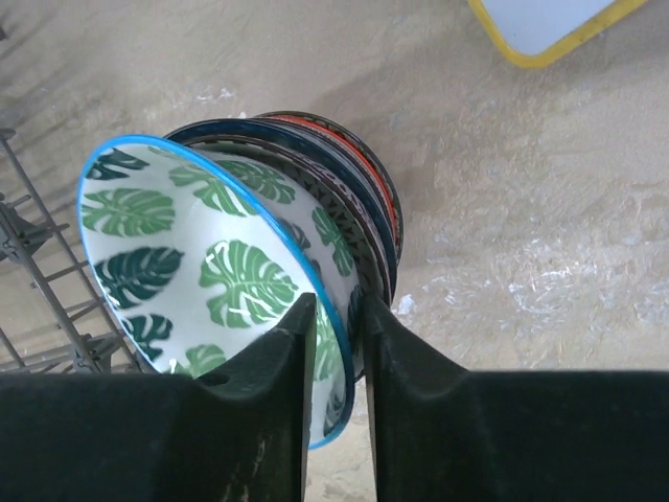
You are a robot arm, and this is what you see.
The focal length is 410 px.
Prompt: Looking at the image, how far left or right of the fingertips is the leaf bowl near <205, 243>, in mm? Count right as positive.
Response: -59

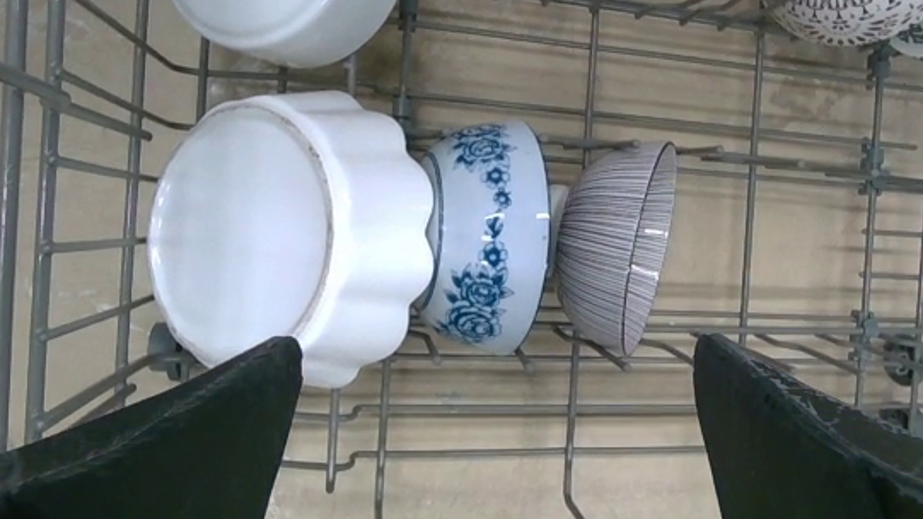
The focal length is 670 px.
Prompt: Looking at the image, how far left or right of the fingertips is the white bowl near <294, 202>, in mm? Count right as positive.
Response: -86

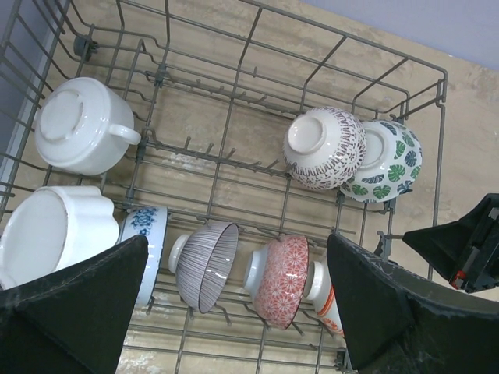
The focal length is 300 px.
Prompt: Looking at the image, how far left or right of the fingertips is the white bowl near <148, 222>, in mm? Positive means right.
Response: -108

